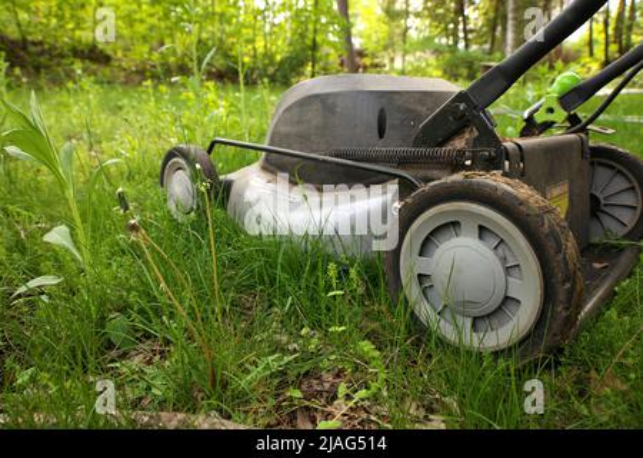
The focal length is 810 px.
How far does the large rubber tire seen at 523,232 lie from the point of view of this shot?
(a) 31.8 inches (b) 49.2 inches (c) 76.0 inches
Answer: a
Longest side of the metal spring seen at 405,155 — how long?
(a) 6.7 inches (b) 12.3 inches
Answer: a
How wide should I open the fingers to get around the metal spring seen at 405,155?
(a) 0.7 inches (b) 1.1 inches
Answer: a
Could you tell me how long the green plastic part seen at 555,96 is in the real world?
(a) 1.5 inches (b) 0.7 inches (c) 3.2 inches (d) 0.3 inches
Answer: c
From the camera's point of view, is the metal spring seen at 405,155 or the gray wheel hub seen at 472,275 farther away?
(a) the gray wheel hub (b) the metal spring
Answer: b
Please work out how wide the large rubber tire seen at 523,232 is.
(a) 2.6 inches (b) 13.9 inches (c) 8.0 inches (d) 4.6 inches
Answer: c
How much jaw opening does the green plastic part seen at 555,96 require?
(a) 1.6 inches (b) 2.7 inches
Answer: a
